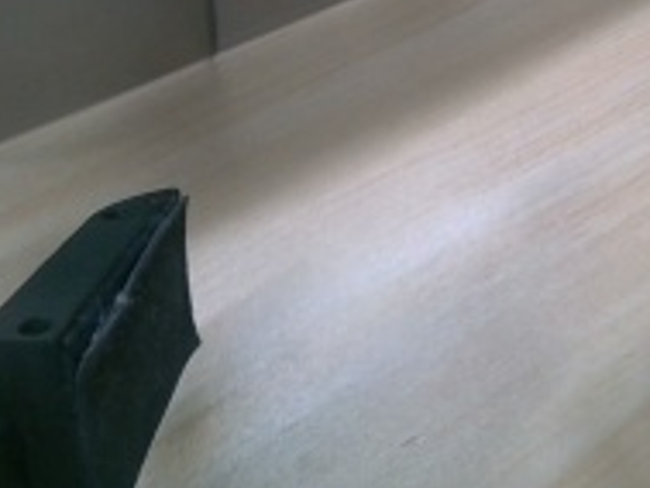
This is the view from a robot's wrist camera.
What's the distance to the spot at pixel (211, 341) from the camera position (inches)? 4.8 in from the camera.
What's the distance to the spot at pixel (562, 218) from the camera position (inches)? 5.3 in from the camera.
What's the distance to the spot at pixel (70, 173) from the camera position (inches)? 5.3 in from the camera.
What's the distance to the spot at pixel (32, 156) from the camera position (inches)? 5.3 in from the camera.
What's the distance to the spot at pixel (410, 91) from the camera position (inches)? 5.7 in from the camera.
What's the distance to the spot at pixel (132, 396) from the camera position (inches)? 3.1 in from the camera.
